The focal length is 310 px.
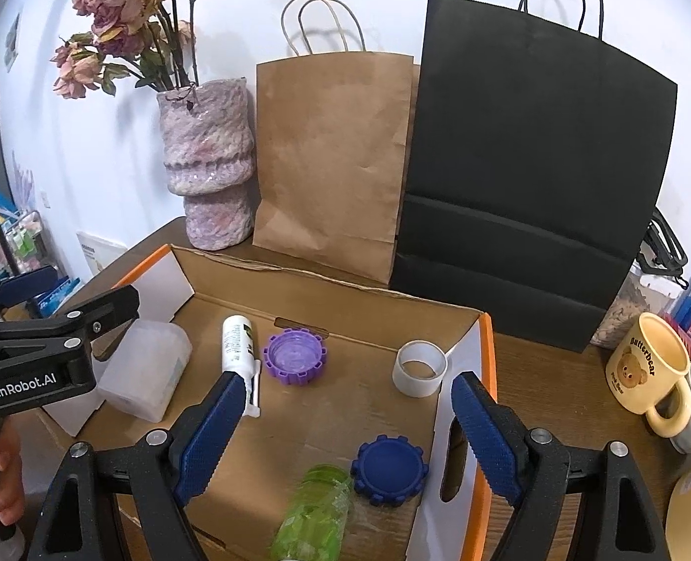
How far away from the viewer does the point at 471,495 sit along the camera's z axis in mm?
122

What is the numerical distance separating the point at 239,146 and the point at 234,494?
0.375m

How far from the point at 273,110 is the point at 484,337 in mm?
344

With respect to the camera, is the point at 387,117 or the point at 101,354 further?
the point at 387,117

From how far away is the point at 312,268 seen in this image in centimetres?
38.3

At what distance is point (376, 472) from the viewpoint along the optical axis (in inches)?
6.86

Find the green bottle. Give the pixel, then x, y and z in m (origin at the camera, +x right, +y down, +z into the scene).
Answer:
[312, 520], at (-0.017, 0.116, 0.114)

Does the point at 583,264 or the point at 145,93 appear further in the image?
the point at 145,93

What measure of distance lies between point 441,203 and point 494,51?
5.98 inches

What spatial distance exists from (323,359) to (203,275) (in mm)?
164

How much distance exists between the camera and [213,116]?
0.304 meters

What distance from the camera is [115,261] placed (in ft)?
1.297

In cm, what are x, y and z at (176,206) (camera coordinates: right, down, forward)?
(-34.5, -15.4, 54.5)

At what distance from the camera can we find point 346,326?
0.924 ft

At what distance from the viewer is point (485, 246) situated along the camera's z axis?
26.9 cm

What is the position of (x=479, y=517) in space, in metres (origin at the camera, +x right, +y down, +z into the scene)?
(0.065, 0.114, 0.104)

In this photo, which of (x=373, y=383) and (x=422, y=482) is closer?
(x=422, y=482)

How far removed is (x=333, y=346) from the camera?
11.19 inches
